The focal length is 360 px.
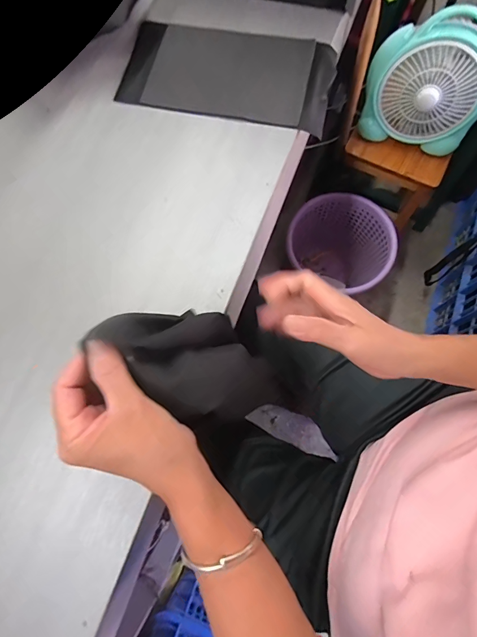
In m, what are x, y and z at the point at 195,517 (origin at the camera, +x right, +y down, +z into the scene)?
(-0.031, 0.146, 0.262)

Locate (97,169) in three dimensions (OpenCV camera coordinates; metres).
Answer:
(-0.191, -0.202, 0.482)

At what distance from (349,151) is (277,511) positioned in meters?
0.760

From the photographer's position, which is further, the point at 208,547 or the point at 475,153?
the point at 475,153

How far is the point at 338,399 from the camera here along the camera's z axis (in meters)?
0.472

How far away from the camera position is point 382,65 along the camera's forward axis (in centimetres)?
69.0

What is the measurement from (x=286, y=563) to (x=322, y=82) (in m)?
0.624

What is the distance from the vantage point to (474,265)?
2.898 ft

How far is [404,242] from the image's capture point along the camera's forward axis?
1.229 metres

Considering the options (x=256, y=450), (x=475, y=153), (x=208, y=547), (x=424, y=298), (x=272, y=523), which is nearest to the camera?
(x=208, y=547)

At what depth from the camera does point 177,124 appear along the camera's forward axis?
19.03 inches

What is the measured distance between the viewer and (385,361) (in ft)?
1.041

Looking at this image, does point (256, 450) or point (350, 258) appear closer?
point (256, 450)

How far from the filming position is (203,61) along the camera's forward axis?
497 mm

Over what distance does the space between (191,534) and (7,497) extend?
0.674 feet

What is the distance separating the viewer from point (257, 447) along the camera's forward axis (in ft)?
1.857

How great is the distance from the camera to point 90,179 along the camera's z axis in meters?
0.477

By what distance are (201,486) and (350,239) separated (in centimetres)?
90.0

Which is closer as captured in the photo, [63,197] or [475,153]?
[63,197]

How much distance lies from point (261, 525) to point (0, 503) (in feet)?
0.987

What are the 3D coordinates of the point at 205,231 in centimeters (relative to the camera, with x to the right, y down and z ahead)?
(-4.1, -10.9, 44.5)

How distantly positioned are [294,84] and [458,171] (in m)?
0.752

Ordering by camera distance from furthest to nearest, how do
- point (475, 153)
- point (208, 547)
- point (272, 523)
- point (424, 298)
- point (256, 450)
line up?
point (424, 298), point (475, 153), point (256, 450), point (272, 523), point (208, 547)
